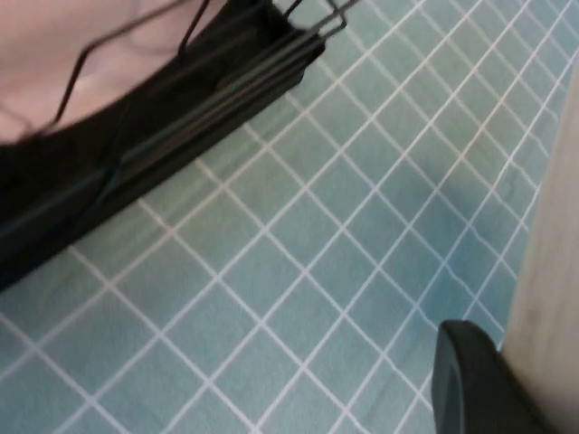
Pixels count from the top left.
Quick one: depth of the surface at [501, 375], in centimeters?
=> approx. 9 cm
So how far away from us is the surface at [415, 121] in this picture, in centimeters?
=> approx. 48 cm
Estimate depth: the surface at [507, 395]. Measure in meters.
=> approx. 0.08 m
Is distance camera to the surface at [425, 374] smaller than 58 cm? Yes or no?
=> yes
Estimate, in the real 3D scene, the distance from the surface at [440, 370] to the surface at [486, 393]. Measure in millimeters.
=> approx. 28 mm
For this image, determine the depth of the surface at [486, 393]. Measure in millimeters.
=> approx. 84 mm
